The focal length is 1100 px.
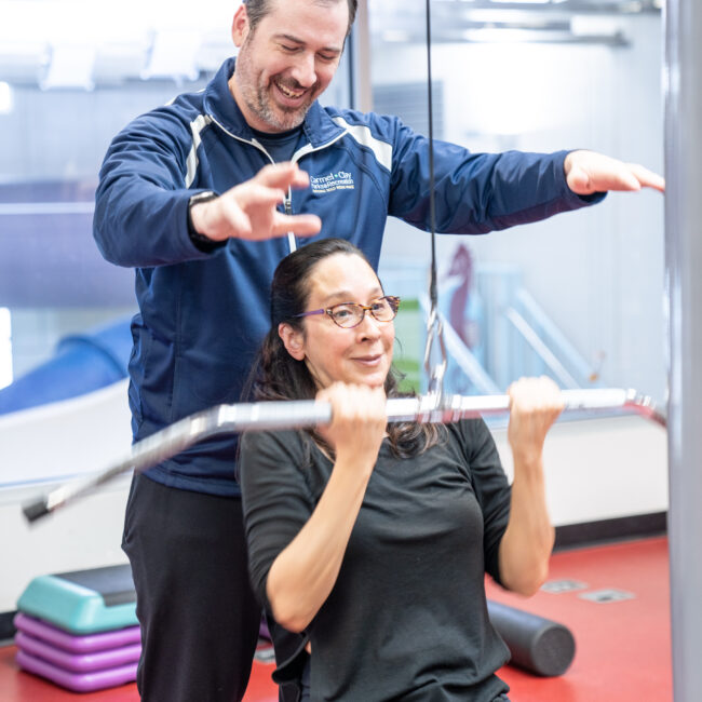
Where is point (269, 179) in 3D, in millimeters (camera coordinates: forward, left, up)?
(1406, 104, 219)

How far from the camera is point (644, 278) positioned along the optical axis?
5.48 meters

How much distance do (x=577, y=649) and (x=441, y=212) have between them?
86.5 inches

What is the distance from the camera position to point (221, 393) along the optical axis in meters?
1.97

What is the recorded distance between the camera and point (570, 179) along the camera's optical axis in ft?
6.02

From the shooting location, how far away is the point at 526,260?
5270 mm

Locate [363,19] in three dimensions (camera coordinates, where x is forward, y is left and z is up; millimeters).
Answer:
(4730, -53, 1422)

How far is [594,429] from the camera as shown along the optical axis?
5258 millimetres

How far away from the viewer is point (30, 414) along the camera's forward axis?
164 inches

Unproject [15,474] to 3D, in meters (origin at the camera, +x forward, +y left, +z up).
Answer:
(4.13, 1.26, -0.46)

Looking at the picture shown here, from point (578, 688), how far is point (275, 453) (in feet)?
6.76

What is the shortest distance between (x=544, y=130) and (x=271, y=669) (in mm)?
2919

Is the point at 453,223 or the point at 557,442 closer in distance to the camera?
the point at 453,223

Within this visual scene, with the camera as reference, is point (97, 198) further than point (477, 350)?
No

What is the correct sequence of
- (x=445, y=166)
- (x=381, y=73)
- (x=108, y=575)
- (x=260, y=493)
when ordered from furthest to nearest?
(x=381, y=73) > (x=108, y=575) > (x=445, y=166) > (x=260, y=493)

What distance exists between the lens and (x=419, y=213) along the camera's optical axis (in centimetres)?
223

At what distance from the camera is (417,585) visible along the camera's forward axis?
5.85ft

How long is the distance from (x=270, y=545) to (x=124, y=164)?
0.66m

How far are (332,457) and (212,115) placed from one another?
2.13ft

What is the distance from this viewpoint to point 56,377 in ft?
13.9

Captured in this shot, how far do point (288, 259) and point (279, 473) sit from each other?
1.33 ft

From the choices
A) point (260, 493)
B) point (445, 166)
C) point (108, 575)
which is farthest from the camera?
point (108, 575)

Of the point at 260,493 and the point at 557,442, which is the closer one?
the point at 260,493
